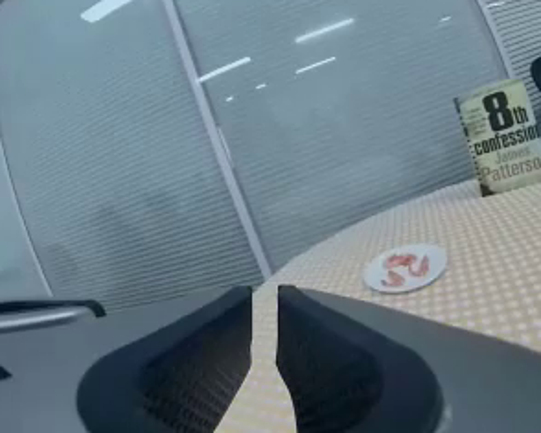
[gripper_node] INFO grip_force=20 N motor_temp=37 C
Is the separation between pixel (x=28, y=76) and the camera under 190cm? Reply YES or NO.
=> YES
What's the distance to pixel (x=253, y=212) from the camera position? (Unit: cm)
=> 97.8
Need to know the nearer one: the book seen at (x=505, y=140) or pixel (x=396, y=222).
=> book seen at (x=505, y=140)
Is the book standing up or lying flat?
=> standing upright
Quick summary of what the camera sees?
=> A dark two-fingered gripper faces a table with a checked cloth, holding a white plate with a few pinkish-orange pieces and an upright James Patterson book, with large glass panels and blinds behind.
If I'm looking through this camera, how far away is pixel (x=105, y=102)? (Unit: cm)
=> 91.7
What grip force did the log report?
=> 20 N
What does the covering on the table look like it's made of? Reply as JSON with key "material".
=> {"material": "fabric"}
